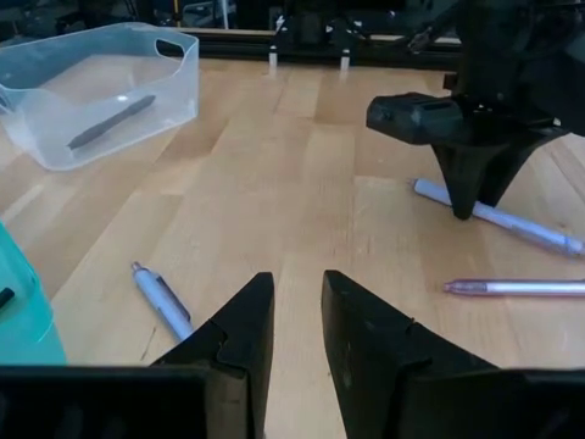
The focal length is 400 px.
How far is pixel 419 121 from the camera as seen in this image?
0.836 ft

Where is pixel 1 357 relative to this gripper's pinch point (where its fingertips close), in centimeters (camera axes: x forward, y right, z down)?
(4.3, -12.2, 3.7)

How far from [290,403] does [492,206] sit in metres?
0.23

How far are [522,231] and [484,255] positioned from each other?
40 mm

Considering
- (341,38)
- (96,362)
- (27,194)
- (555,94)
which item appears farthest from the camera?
(341,38)

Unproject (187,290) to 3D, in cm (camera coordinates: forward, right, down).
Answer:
(24.8, -6.8, 4.6)

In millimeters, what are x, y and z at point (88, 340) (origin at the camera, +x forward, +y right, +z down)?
(215, -117, 69)

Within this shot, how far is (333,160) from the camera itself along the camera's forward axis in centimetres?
38.3

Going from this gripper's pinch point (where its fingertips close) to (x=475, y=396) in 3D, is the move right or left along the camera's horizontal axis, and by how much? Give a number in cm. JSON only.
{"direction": "right", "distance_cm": 1.8}

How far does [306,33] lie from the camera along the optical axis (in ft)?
1.92

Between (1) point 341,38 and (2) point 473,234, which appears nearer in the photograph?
(2) point 473,234

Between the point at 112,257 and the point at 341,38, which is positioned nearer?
the point at 112,257

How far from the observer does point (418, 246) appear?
0.29 metres

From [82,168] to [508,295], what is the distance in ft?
1.18

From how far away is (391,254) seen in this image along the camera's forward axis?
284 mm

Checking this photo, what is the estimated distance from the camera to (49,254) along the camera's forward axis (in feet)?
0.88

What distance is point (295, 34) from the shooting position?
596 mm

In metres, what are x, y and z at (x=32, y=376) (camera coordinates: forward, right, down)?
(0.032, -0.023, 0.014)

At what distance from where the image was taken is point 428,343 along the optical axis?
0.07m

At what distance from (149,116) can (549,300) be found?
0.37 m

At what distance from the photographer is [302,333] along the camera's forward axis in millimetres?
228

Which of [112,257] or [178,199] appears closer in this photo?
[112,257]

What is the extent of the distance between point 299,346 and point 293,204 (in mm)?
134

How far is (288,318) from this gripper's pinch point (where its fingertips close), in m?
0.13

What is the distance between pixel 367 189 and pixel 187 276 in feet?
0.57

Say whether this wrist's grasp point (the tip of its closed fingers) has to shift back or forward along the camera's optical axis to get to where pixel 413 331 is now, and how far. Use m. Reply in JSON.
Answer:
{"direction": "back", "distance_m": 0.037}

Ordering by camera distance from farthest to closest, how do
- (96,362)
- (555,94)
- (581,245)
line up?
(581,245)
(555,94)
(96,362)
